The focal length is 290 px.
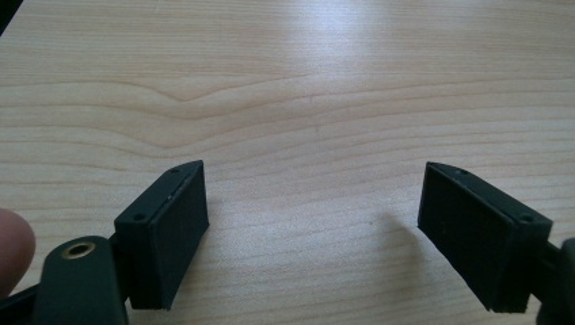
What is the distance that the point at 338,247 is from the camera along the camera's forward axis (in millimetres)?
104

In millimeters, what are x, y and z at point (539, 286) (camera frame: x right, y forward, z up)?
(53, 61, -26)

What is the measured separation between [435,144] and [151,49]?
0.478 feet

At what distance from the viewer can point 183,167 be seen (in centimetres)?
8.6

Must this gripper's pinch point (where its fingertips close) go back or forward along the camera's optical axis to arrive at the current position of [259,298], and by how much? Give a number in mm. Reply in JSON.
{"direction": "back", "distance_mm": 18}

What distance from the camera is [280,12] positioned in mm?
169

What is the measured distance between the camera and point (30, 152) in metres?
0.117

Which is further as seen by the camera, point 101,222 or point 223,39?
point 223,39

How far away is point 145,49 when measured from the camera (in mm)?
149

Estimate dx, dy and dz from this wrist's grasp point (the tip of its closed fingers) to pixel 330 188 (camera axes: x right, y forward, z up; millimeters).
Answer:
(7, 3, -4)

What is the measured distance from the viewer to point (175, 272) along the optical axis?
0.070 meters

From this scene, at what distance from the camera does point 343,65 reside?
0.493 ft

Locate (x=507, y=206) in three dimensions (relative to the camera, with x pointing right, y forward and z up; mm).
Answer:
(50, 65, -10)

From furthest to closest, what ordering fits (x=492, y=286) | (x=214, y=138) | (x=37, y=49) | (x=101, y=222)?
1. (x=37, y=49)
2. (x=214, y=138)
3. (x=101, y=222)
4. (x=492, y=286)

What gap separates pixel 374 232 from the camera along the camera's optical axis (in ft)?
0.353

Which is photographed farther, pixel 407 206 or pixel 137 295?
pixel 407 206

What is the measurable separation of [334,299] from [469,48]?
0.154 meters

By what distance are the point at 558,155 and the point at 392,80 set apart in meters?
0.079

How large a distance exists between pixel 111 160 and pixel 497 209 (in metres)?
0.128

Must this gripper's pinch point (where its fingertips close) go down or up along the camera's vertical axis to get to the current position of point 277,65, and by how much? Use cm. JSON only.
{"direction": "up", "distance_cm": 5.5}

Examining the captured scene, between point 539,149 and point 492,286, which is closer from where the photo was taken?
point 492,286

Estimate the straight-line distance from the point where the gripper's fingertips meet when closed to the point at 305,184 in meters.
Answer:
0.005

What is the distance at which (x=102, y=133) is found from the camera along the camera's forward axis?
12.3 cm

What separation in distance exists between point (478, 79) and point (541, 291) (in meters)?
0.123

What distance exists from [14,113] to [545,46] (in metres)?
0.272

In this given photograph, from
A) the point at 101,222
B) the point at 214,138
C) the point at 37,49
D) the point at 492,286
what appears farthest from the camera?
the point at 37,49

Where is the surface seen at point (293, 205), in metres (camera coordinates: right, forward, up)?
(0.003, 0.112, -0.016)
